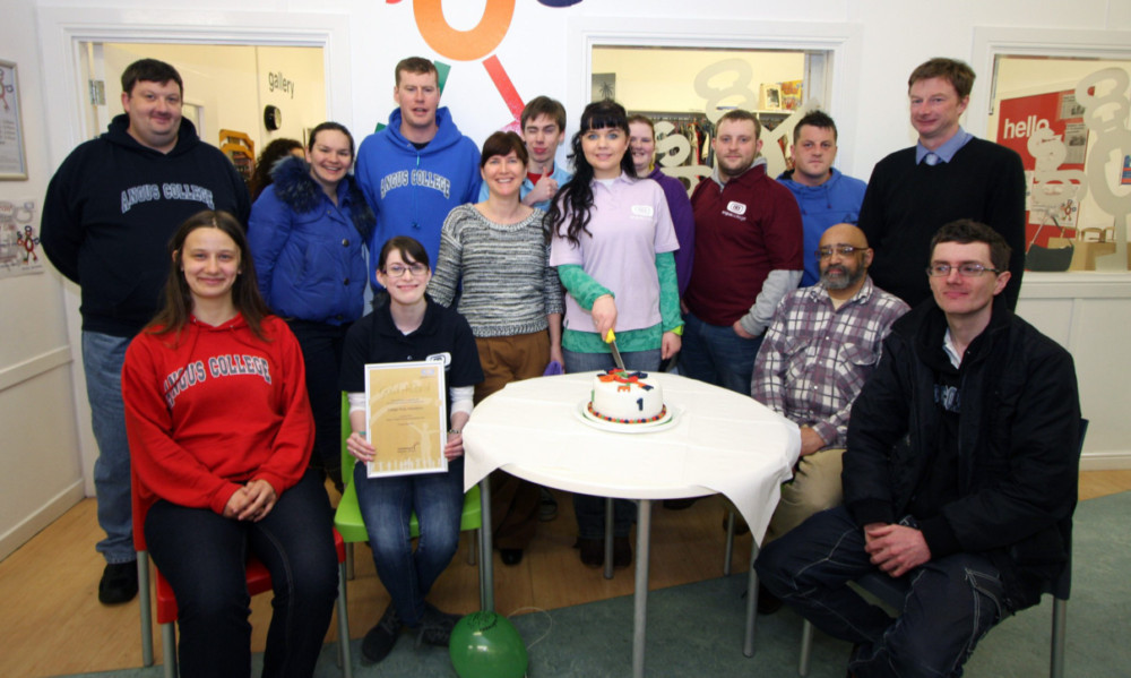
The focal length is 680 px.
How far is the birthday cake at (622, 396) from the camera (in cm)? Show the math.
Opposite edges: (588, 403), (664, 403)
Actual size ≈ 20.8 cm
Size in the image = 664 - 588 = 76 px
Depth = focal length · actual size / size in the image = 680 · 20.8 / 76 = 186.1 cm
